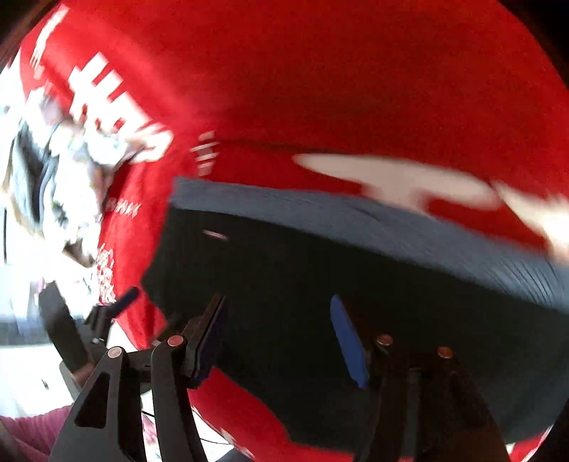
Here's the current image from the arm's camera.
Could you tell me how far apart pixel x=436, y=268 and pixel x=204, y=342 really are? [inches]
6.0
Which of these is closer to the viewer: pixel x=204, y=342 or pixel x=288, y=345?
pixel x=204, y=342
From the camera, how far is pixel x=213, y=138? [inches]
10.2
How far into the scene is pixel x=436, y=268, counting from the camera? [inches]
4.9
